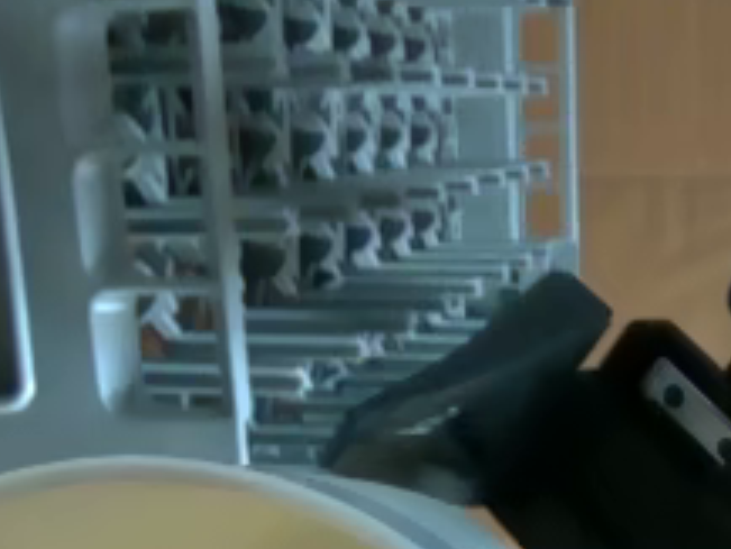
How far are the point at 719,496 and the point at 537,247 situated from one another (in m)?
0.522

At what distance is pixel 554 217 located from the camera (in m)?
0.772

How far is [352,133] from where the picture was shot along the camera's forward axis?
621mm

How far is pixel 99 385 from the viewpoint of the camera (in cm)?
34.3

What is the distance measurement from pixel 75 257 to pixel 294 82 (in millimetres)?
229

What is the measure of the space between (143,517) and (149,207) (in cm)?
22.3

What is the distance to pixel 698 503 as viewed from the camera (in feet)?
0.819

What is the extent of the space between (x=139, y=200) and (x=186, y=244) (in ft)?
0.061

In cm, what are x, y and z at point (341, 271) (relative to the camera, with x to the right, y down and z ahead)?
(-1.0, -0.1, 61.2)

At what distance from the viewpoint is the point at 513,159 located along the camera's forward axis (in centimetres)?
75.9

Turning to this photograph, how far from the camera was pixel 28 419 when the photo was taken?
35.3 centimetres

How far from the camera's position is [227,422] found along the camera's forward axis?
33.1cm

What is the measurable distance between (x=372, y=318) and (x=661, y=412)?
21.1 cm

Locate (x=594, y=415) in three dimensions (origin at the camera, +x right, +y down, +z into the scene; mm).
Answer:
(57, 35, 266)

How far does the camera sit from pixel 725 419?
9.89 inches

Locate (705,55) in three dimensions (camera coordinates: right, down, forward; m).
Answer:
(0.278, -0.179, 0.881)

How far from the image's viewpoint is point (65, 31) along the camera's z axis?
33.2cm

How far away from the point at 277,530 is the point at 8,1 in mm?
242
